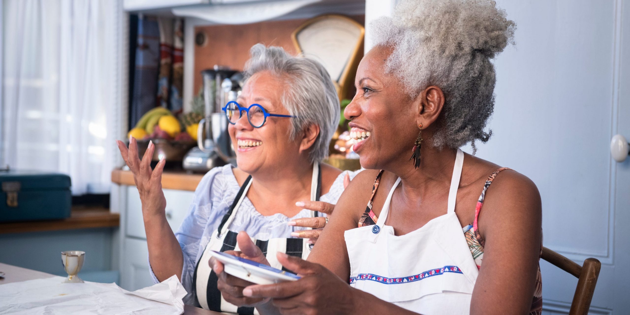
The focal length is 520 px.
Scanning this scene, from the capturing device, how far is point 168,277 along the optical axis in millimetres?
1497

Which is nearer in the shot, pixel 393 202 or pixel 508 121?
pixel 393 202

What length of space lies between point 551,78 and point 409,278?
100 cm

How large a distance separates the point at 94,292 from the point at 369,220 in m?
0.62

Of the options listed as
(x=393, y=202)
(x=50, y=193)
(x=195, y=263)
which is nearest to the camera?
(x=393, y=202)

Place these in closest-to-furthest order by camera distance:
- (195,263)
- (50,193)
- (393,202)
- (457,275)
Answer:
(457,275) < (393,202) < (195,263) < (50,193)

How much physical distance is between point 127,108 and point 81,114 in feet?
0.80

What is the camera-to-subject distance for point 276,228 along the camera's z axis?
5.05 feet

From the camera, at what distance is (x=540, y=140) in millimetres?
1720

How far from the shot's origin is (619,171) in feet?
5.24

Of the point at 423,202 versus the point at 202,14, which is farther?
the point at 202,14

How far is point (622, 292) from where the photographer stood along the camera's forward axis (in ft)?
5.23

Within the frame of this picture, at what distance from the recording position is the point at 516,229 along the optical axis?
0.92 m

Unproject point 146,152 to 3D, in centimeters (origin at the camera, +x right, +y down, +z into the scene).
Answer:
(-44, -1, 134)

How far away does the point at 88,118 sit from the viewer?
2.80 meters

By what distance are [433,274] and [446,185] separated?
196mm

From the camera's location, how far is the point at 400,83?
3.54 feet

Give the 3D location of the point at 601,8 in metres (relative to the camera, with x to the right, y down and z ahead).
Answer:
(0.90, -0.47, 1.63)

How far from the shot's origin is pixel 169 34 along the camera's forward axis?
303cm

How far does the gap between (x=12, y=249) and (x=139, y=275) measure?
58 cm

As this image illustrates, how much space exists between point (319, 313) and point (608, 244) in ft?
4.01

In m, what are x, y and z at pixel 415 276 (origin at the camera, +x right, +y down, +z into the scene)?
(0.21, 0.24, 1.07)

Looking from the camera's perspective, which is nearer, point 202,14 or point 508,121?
point 508,121
